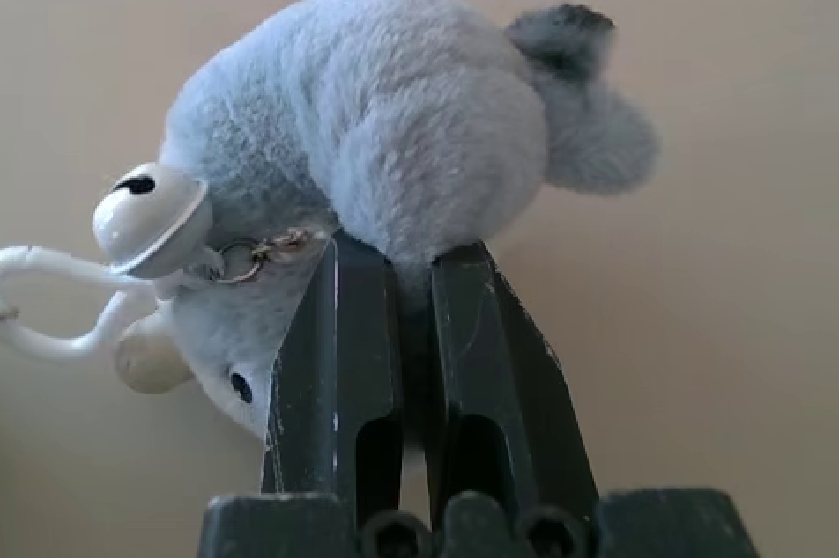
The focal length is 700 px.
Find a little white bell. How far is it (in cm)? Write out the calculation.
Pixel: (154, 217)
Edge pixels: (94, 231), (210, 211)
Apparent span = sqrt((210 - 94)**2 + (231 - 211)**2) = 118 px
Actual span ~ 2.1 cm
Distance = focal length * actual span / apparent span = 700 * 2.1 / 118 = 12.5 cm
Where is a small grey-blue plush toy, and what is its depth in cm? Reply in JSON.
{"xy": [390, 117], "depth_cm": 11.4}
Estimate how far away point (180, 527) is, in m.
0.140
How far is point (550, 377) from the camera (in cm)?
8.6
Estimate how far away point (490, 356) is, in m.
0.087
